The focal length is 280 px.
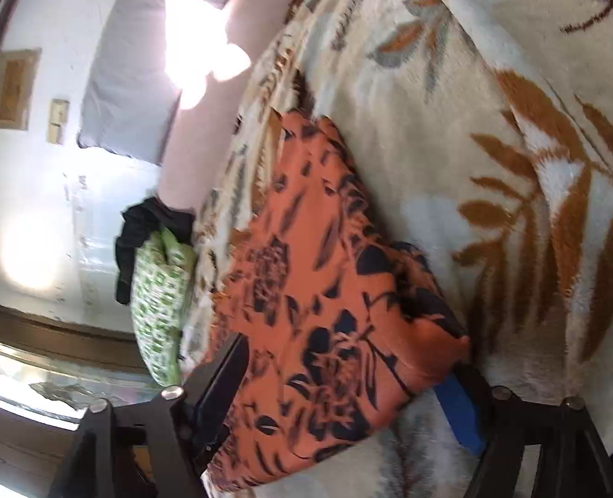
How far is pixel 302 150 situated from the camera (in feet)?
0.679

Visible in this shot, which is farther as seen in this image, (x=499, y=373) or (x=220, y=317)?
(x=220, y=317)

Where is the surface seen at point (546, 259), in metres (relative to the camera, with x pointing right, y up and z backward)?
(0.086, -0.003, -0.074)

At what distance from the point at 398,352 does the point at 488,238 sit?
2.35 inches

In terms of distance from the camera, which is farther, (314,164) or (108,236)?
(108,236)

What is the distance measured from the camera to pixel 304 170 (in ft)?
0.644

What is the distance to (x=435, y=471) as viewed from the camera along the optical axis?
0.304 feet

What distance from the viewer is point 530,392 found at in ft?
0.225

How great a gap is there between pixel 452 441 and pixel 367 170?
0.544 ft

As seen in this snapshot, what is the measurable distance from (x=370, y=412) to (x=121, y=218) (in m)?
1.195

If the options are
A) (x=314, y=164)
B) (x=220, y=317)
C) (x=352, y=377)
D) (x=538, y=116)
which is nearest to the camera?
(x=538, y=116)

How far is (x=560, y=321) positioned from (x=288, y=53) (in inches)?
21.24

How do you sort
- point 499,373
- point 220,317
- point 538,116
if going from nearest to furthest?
point 538,116 → point 499,373 → point 220,317

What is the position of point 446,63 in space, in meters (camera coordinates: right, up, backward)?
(0.080, 0.112, -0.124)

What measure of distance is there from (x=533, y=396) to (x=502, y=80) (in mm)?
123

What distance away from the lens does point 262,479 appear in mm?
187

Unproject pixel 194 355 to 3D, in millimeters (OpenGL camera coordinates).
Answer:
(-291, -266, -640)

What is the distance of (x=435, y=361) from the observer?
7.9cm

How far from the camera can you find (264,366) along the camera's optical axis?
0.197 metres

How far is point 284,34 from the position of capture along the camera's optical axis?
1.525ft

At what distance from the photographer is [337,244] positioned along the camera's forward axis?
0.144 metres

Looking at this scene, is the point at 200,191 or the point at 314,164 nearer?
the point at 314,164

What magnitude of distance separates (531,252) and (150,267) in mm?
798
